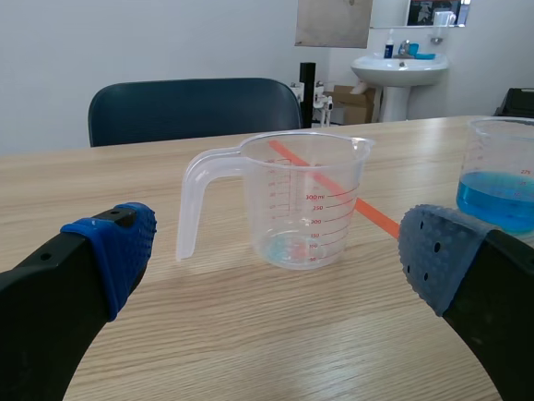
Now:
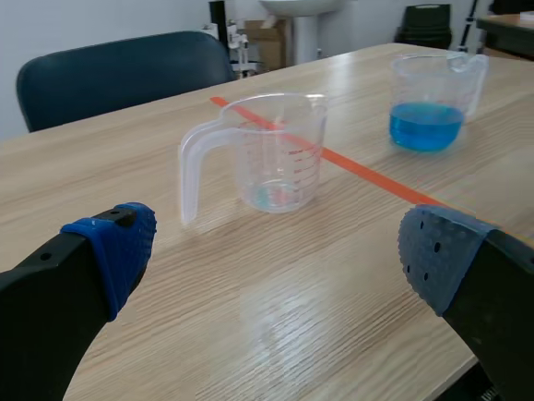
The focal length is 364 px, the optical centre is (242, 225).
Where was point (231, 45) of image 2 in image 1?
[315, 105]
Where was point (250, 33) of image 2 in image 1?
[337, 96]
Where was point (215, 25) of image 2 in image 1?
[302, 84]
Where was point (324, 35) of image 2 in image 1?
[414, 107]
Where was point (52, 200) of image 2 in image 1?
[65, 209]
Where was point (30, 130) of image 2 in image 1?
[91, 145]
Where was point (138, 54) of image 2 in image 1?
[210, 92]
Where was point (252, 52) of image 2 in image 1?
[336, 114]
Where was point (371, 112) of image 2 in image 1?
[440, 178]
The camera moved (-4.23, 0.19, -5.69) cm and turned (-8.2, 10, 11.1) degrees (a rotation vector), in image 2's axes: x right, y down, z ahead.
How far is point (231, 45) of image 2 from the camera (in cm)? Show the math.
Same point in image 1: (315, 105)
Lens distortion: small
Without the rotation = (315, 105) rotated by (8.2, -10, -11.1) degrees = (223, 40)
Parallax in x = 223 - 231 = -8 px, too small to triangulate
Depth by eye ~ 194.1 cm
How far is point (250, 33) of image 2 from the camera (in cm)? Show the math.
Same point in image 1: (337, 96)
Lens distortion: small
Without the rotation = (337, 96) rotated by (8.2, -10, -11.1) degrees = (243, 27)
Parallax in x = 243 - 250 = -7 px, too small to triangulate
Depth by eye ~ 240.5 cm
